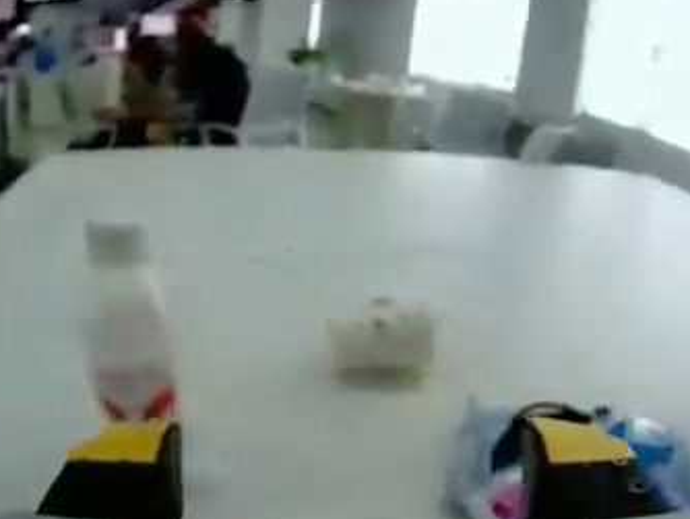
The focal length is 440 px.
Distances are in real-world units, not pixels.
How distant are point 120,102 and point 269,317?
2369 mm

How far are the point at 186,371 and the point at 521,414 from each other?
271 millimetres

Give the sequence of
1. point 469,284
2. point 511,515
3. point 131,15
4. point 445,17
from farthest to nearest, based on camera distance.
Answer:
point 445,17
point 131,15
point 469,284
point 511,515

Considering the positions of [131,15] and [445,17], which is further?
[445,17]

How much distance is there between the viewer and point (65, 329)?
358mm

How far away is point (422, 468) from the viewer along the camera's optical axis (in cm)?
28.4

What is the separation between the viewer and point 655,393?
36.0cm

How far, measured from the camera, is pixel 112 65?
209.2 cm

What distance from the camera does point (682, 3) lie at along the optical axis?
1681 millimetres

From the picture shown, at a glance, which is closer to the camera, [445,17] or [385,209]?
[385,209]

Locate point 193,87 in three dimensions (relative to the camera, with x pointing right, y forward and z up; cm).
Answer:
(-94.3, 245.4, 105.2)

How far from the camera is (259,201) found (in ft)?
2.397

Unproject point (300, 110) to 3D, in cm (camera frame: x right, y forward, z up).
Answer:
(-25.5, 240.1, 84.7)

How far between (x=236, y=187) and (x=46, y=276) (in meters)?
0.417

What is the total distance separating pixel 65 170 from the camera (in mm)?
785

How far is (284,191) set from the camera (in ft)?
2.627

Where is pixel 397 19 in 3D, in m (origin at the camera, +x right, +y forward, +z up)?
(0.606, 4.496, 2.750)

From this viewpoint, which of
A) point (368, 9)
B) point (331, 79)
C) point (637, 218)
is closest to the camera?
point (637, 218)

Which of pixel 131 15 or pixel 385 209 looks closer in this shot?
pixel 385 209

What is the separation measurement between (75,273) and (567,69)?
3163 millimetres

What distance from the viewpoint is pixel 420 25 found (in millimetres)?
4159

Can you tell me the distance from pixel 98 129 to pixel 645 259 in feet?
8.479

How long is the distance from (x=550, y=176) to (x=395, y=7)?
4204 mm
